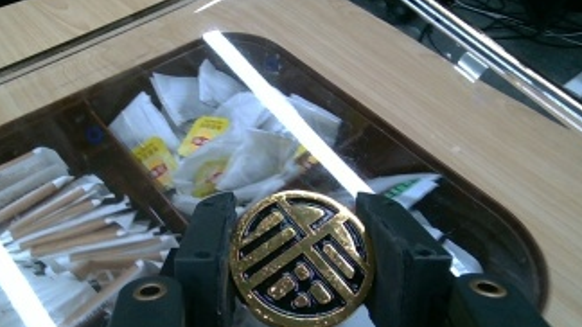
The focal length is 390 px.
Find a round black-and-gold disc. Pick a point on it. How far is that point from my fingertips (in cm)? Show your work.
Where the fingertips would meet: pixel (294, 218), depth ≈ 11.2 cm
Round black-and-gold disc: pixel (302, 268), depth ≈ 8.9 cm
Forward = object depth − fingertip depth = 8.9 − 11.2 = -2.3 cm
Right of the fingertips ≈ 0.0 cm
Down from the fingertips ≈ 1.0 cm
Distance = √(forward² + right² + down²) = √((-2.3)² + 0.0² + 1.0²) = 2.5 cm
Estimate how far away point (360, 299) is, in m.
0.086
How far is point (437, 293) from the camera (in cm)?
7.4
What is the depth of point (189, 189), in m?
0.221
